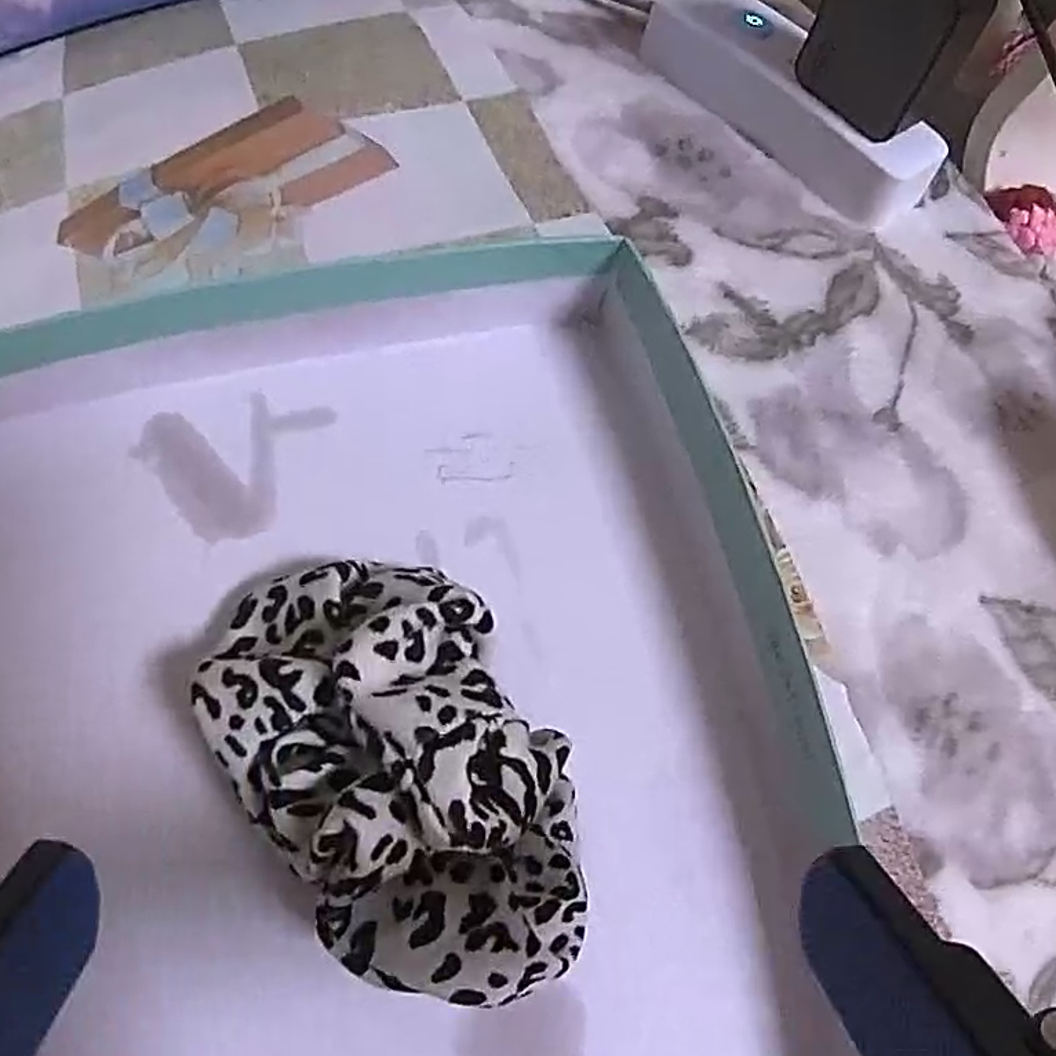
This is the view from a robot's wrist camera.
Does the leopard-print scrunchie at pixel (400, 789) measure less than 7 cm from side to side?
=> Yes
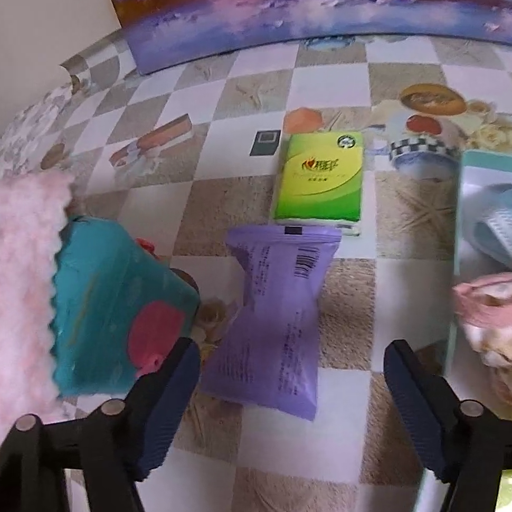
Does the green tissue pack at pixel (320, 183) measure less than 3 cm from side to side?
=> No
